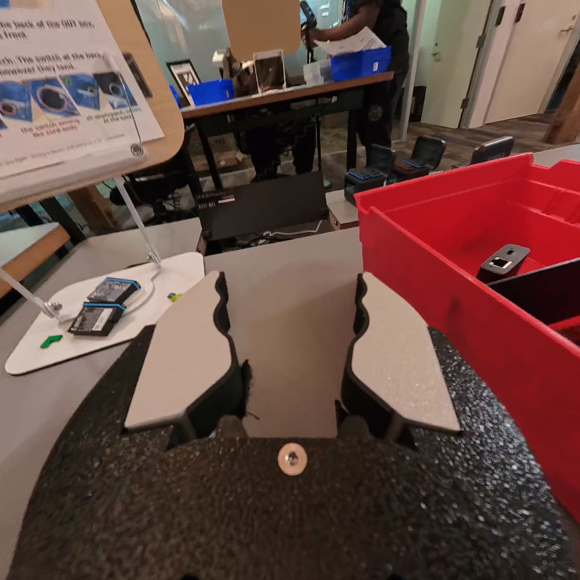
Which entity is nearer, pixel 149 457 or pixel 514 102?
pixel 149 457

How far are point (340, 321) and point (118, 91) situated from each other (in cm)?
33.6

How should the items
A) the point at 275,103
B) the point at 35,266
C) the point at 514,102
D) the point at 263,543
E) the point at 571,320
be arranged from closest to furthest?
the point at 263,543, the point at 571,320, the point at 35,266, the point at 275,103, the point at 514,102

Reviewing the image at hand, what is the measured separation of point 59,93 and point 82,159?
62mm

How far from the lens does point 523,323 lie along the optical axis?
0.11 metres

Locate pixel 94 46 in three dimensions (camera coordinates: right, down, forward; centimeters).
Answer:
(-19.2, -23.9, 23.9)

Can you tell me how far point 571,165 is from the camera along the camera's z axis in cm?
23.6

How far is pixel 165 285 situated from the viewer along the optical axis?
34.8cm

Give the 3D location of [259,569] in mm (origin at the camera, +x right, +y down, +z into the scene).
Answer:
(-5, 43, 37)

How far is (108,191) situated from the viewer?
274.4cm

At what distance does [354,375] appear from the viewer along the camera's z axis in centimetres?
7.1

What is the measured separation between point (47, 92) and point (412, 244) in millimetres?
347

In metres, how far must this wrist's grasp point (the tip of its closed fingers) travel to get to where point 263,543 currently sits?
0.12

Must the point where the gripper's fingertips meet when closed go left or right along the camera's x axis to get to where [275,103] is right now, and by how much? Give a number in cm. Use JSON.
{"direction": "left", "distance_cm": 8.3}

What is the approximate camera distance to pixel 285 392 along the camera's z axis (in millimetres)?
208

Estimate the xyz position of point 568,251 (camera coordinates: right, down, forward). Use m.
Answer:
(0.281, -0.039, 0.246)

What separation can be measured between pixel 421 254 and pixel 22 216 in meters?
2.25

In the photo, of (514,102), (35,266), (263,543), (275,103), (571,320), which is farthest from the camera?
(514,102)

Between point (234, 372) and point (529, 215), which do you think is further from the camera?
point (529, 215)

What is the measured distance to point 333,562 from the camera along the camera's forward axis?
3.8 centimetres

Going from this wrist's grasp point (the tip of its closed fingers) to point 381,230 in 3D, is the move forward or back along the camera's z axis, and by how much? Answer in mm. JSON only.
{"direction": "forward", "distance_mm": 69}

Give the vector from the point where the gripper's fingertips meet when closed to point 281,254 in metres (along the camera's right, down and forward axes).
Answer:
(-0.014, -0.046, 0.232)

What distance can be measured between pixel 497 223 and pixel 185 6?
3891 mm

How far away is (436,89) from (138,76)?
17.465ft

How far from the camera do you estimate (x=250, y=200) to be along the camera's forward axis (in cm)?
47.7

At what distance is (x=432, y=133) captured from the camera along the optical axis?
3.67m

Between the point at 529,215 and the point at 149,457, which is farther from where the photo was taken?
the point at 529,215
